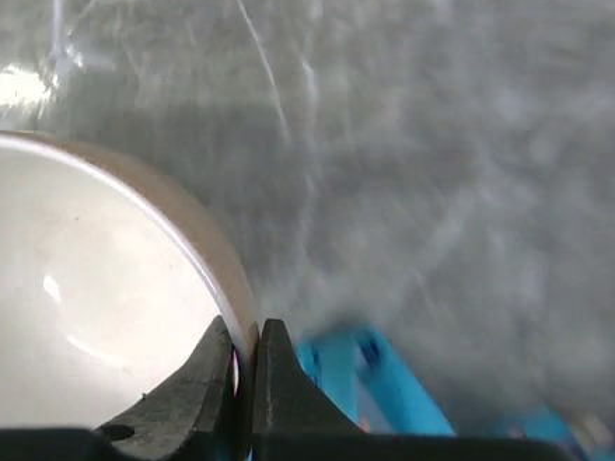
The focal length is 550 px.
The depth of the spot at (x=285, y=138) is 220 mm.
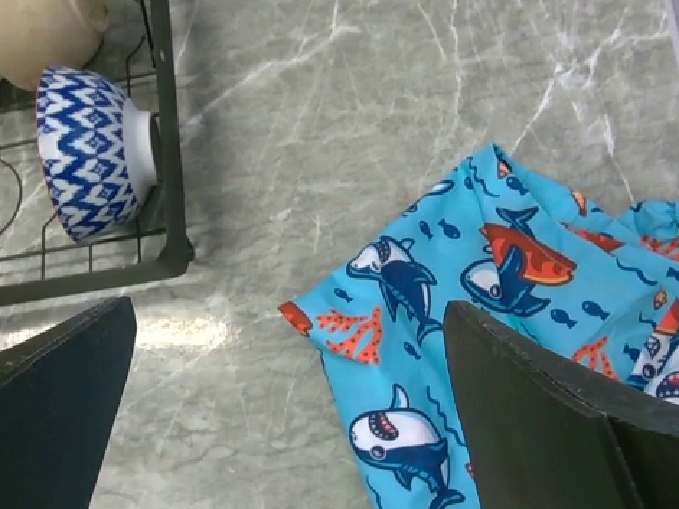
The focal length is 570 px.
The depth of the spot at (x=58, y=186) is 314 mm.
